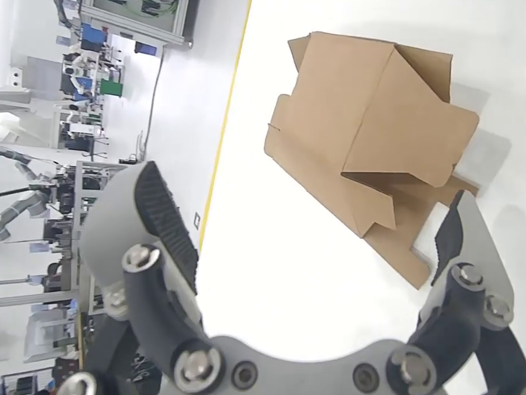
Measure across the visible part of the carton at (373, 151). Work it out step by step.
Real span ≈ 13.5 cm
Edges: (354, 233), (399, 45)
Span in pixels = √((399 - 354)² + (233 - 45)²) = 193 px
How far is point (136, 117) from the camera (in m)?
4.53
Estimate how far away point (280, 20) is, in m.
0.36
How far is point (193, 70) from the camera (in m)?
2.58
